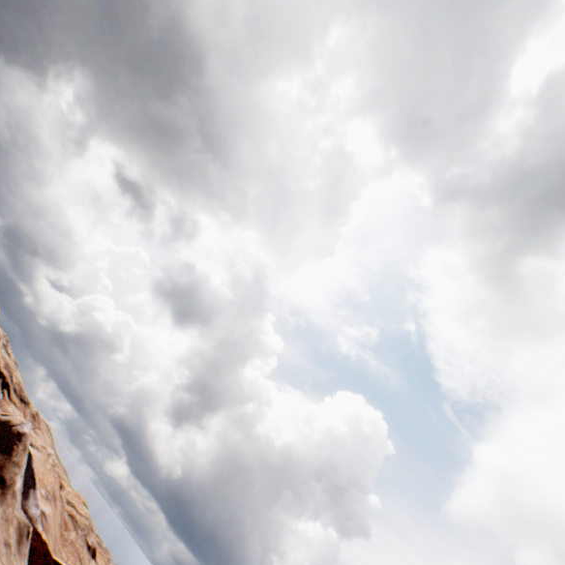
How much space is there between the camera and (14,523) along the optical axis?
60.1 ft

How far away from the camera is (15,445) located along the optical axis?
20.0 m

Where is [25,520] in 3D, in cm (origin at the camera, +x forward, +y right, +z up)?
(1945, -1594, -1504)

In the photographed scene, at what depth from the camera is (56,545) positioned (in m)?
27.3

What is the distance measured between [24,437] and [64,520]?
17554 mm

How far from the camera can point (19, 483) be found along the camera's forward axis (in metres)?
19.6

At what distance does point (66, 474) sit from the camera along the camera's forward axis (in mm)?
54173

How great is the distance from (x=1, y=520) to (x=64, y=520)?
62.1 ft

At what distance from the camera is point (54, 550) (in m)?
26.5

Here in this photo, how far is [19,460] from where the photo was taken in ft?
65.4

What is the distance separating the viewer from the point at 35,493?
2503 centimetres

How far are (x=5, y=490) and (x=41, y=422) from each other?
42109 mm

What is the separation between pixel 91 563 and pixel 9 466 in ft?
76.7

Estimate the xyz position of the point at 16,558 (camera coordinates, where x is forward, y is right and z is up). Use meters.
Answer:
(17.69, -15.03, -15.87)

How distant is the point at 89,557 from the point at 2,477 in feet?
76.2

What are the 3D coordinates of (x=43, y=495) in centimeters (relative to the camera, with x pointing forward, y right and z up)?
(2590, -1975, -1791)

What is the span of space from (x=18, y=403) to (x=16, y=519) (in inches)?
1416

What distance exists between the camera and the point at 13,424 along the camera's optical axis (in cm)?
2078
